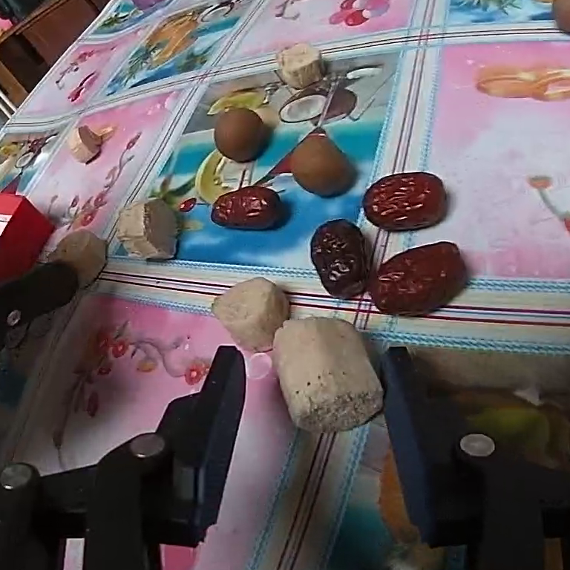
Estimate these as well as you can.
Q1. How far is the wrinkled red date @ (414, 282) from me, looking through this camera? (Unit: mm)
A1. roughly 127 mm

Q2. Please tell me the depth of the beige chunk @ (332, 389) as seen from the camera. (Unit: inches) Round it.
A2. roughly 4 in

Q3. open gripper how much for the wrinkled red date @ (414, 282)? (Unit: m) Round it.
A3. roughly 0.02 m

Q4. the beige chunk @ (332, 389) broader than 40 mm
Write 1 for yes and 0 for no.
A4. 0

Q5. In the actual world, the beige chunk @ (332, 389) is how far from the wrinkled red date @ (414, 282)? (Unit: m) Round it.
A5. roughly 0.04 m

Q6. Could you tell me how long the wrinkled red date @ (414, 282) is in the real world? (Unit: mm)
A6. roughly 29 mm

